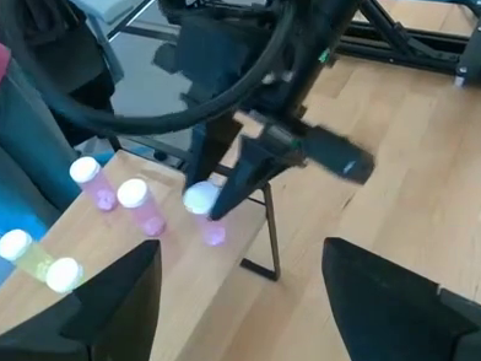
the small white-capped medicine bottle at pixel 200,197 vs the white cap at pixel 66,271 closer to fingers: The small white-capped medicine bottle.
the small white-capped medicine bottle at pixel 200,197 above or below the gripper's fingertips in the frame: Above.
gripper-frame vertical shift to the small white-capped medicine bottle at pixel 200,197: 2.2 inches down.
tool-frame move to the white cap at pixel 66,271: 4.8 inches left, 4.4 inches down and 6.7 inches forward.
